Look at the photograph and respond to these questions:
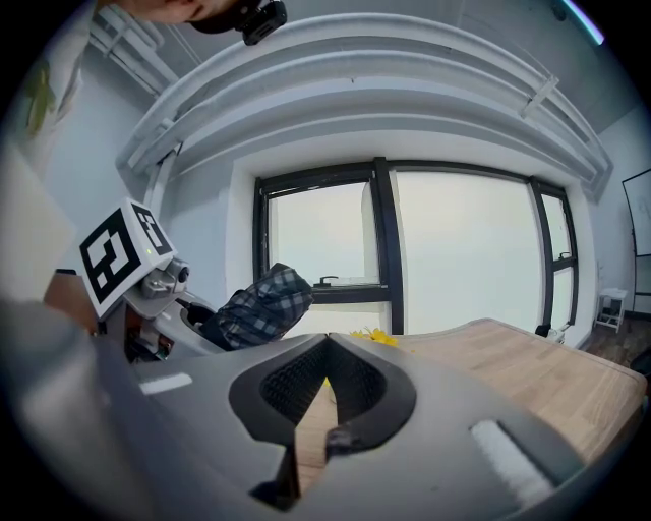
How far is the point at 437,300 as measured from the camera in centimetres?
88.8

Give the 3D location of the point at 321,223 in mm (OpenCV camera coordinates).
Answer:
(-36, -245, 1056)

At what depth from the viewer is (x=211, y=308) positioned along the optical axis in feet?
0.525

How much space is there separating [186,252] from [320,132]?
116.3 centimetres

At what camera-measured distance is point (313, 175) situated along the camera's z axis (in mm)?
1012

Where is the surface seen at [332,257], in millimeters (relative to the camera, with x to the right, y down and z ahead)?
(34, -3, 1034)

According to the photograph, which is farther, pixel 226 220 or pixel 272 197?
pixel 272 197

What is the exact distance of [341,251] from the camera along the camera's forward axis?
40.38 inches

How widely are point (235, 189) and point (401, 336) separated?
3.986ft

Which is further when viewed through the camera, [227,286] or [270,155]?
[270,155]

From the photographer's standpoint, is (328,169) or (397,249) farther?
(328,169)

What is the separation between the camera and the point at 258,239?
1.038m

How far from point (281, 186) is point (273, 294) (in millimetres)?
1104

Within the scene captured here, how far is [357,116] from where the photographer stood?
0.708m

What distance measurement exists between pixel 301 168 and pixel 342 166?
0.968ft

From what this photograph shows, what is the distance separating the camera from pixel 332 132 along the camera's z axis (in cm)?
71.9

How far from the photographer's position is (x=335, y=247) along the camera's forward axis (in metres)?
1.034
